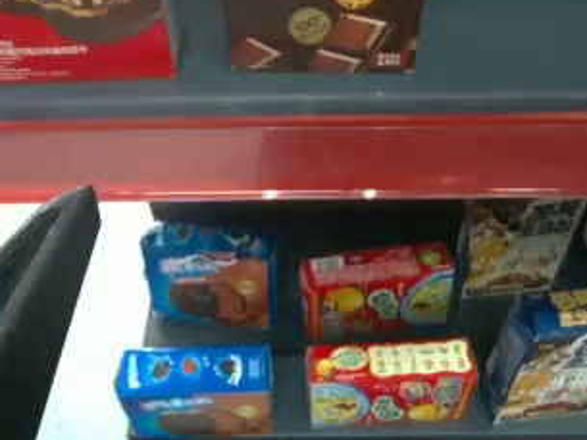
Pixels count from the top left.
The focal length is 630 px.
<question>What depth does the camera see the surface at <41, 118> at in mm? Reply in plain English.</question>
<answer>In this image, the depth of the surface at <41, 118> is roughly 292 mm.</answer>
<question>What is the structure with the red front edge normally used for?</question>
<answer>It is a shelf, normally used for holding or displaying goods.</answer>
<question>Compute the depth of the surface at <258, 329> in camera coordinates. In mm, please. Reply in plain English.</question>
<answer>In camera coordinates, the surface at <258, 329> has a depth of 686 mm.</answer>
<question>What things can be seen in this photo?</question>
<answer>There are several blue, red and brown packages, a shelf with a red front edge, and a dark object at the left edge that is probably part of the gripper.</answer>
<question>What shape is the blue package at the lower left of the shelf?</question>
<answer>It is a rectangular box.</answer>
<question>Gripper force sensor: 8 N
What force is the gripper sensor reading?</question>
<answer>The gripper force sensor reads 8 N.</answer>
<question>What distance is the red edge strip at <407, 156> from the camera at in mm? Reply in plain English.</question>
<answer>Seen from the camera, the red edge strip at <407, 156> lies at a depth of 287 mm.</answer>
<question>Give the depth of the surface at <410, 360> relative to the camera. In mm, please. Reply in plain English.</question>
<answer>The z-distance from the camera to the surface at <410, 360> is 554 mm.</answer>
